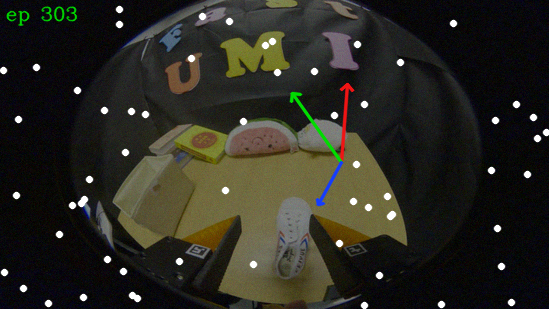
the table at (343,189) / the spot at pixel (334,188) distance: 2.6 cm.
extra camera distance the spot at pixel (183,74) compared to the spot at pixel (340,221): 30.6 cm.
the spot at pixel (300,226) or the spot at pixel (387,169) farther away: The spot at pixel (387,169).
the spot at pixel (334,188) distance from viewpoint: 36.3 cm.
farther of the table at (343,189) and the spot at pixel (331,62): The spot at pixel (331,62).
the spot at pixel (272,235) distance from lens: 26.6 cm.
